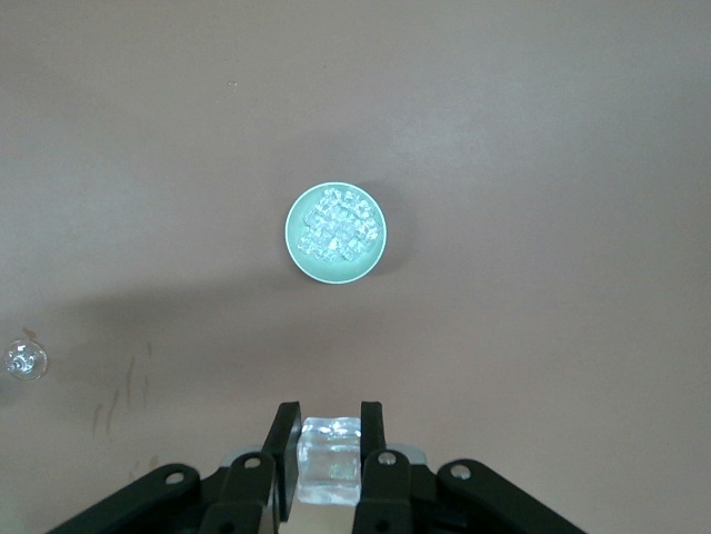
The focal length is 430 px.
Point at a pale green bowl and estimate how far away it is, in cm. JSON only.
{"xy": [341, 272], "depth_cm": 59.4}
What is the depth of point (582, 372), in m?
0.63
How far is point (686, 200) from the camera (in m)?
0.58
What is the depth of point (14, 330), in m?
0.68
